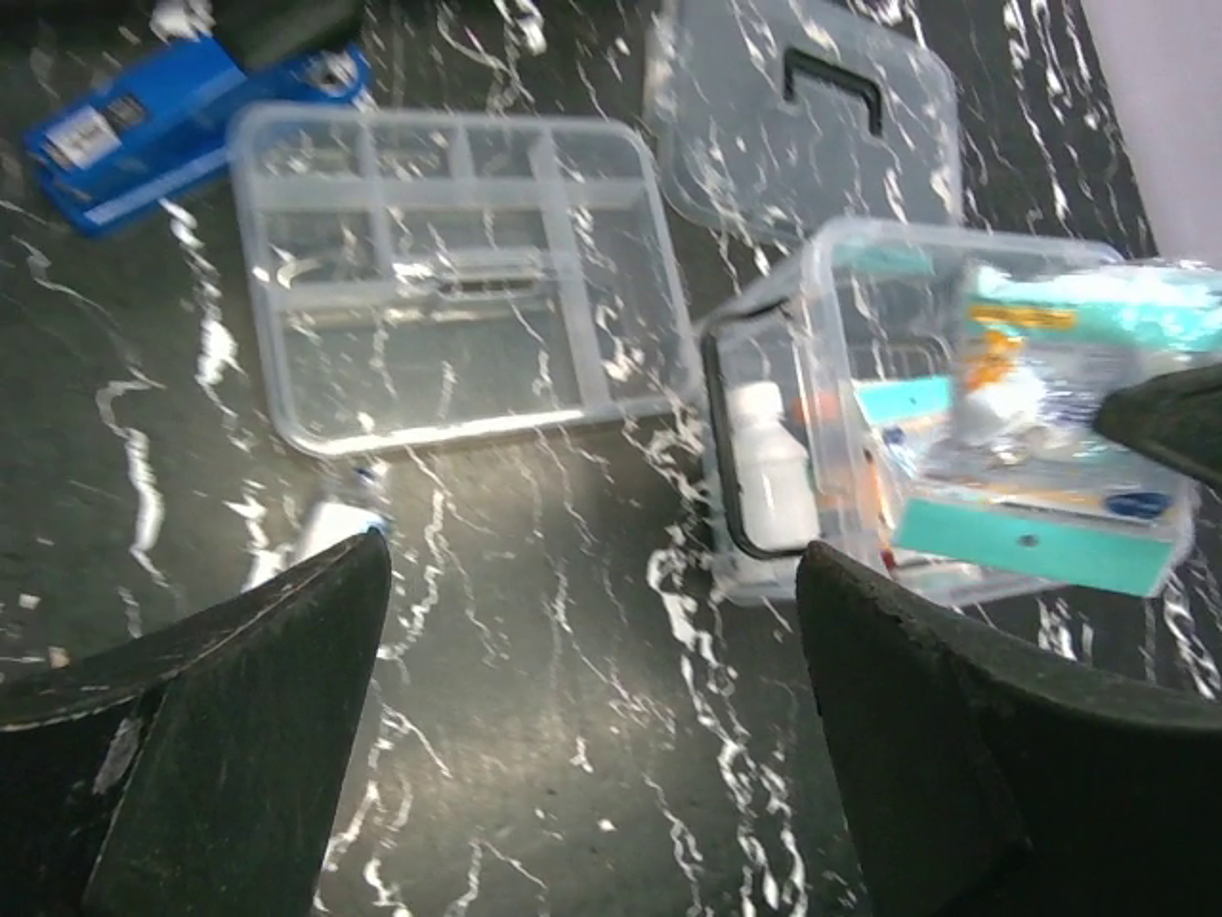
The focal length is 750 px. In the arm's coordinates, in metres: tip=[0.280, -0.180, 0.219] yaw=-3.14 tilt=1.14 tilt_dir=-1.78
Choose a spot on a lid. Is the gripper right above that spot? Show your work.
Lid: pixel (795, 115)
Spot straight below the gripper: (401, 599)
Gap right in the image ≈ 0.225 m
Gap up in the image ≈ 0.313 m
Image right, in the arm's axes = (cos(yaw), sin(yaw)) = (cos(-3.14), sin(-3.14)) = (-1.000, -0.002)
Image up, in the arm's axes = (-sin(yaw), cos(yaw)) = (0.002, -1.000)
Move = gap right * image right + gap up * image up = 0.225 * (-1.000, -0.002) + 0.313 * (0.002, -1.000) = (-0.224, -0.313) m
New position = tip + move = (0.280, -0.180) + (-0.224, -0.313) = (0.056, -0.493) m
Distance to move = sqrt((-0.224)^2 + (-0.313)^2) = 0.385 m
Lined up (within 0.02 m)? 0.385 >= 0.02, so no
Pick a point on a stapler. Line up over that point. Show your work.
Stapler: pixel (134, 144)
Spot straight below the gripper: (401, 599)
Gap right in the image ≈ -0.121 m
Gap up in the image ≈ 0.166 m
Image right, in the arm's axes = (cos(yaw), sin(yaw)) = (cos(-3.14), sin(-3.14)) = (-1.000, -0.002)
Image up, in the arm's axes = (-sin(yaw), cos(yaw)) = (0.002, -1.000)
Move = gap right * image right + gap up * image up = -0.121 * (-1.000, -0.002) + 0.166 * (0.002, -1.000) = (0.121, -0.166) m
New position = tip + move = (0.280, -0.180) + (0.121, -0.166) = (0.401, -0.346) m
Distance to move = sqrt(0.121^2 + (-0.166)^2) = 0.205 m
Lined up already (within 0.02 m)? 0.205 >= 0.02, so no
